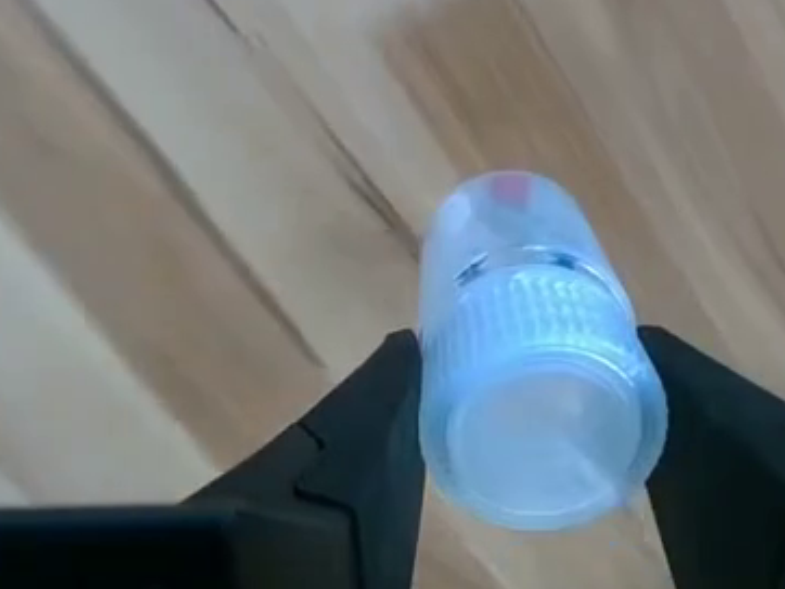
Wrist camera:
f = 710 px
[request] How wide do my fingers need to spread to hold the pale bluish bottle at (543, 401)? No need to be exact.
[reply] 3 cm
[request] what depth is the pale bluish bottle at (543, 401) at
No need to be exact.
[reply] 8 cm
